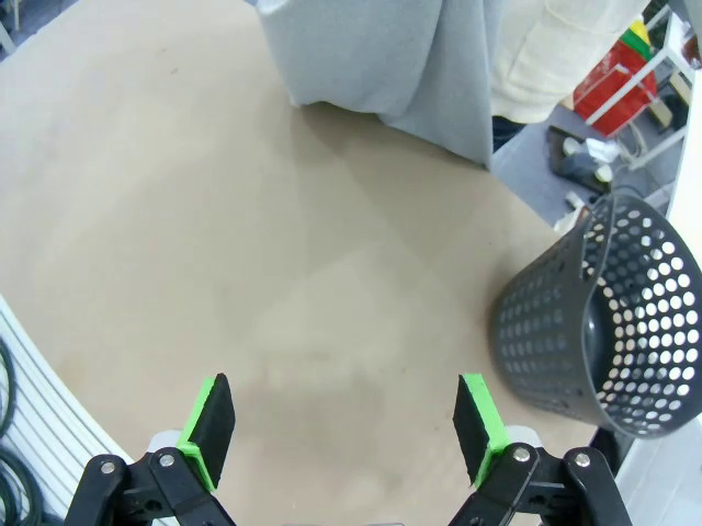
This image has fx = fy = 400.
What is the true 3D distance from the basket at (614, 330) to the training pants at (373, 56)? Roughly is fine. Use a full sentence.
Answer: The estimated distance from the training pants at (373, 56) to the basket at (614, 330) is 48 cm.
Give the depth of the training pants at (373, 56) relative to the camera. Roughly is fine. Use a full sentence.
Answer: The photo places the training pants at (373, 56) at a depth of 37 cm.
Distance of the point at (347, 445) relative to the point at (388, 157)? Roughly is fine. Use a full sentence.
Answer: A string stretched from the point at (388, 157) to the point at (347, 445) would measure 37 cm.
